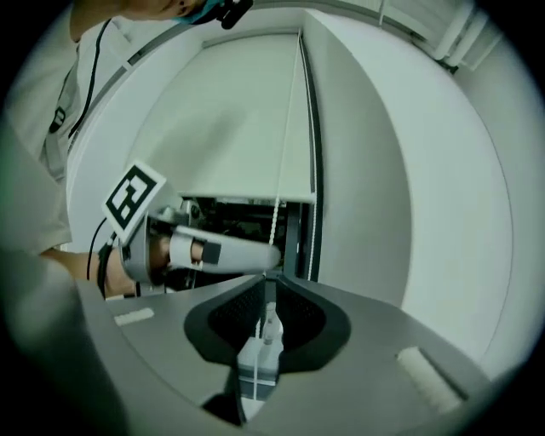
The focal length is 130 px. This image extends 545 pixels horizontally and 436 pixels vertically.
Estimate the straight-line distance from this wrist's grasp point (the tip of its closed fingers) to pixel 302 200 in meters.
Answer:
0.188

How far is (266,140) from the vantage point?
0.927 feet

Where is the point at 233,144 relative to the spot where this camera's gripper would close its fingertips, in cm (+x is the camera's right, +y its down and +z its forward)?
(-9.1, -22.8, 17.8)

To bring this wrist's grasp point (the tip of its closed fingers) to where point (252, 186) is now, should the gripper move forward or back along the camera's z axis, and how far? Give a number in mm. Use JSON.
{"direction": "forward", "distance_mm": 161}

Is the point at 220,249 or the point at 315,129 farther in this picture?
the point at 315,129

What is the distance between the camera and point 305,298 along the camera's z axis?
6.6cm

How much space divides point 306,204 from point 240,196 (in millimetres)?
162

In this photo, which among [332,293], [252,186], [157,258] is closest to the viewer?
[332,293]

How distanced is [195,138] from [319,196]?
36.9 cm

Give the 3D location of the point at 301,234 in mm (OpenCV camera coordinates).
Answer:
(72, 49, 324)

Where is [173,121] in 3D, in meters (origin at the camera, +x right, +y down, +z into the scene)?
(-0.353, -0.332, 0.322)

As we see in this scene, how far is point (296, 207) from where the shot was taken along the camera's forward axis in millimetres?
325

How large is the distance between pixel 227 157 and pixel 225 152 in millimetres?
18

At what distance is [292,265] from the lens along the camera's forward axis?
30.6 cm

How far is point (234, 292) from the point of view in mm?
70

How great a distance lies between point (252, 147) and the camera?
0.281m

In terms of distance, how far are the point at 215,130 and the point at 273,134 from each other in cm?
16.4

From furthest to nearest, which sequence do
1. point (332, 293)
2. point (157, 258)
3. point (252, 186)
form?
point (252, 186)
point (157, 258)
point (332, 293)

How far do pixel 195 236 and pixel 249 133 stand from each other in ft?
0.957

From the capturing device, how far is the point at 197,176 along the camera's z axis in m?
0.277

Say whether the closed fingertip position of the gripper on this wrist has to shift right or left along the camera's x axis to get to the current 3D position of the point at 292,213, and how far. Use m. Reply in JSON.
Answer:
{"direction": "right", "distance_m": 0.054}

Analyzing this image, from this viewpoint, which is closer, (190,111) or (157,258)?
(157,258)

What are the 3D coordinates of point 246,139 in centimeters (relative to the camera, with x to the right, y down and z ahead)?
(-6.7, -18.8, 28.5)

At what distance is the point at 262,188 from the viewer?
266 mm

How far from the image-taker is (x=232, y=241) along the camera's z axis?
0.109 m

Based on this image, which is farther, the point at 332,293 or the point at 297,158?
the point at 297,158

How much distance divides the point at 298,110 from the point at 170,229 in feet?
1.303
